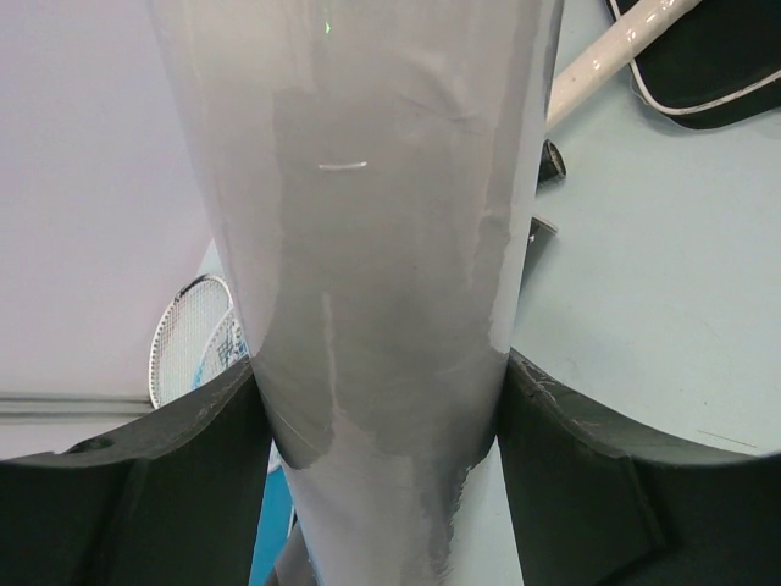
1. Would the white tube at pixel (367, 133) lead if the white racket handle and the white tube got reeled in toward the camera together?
yes
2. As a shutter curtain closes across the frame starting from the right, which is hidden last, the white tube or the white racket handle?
the white tube
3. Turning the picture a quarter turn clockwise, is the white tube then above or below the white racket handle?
above
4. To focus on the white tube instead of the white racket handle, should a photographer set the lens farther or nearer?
nearer
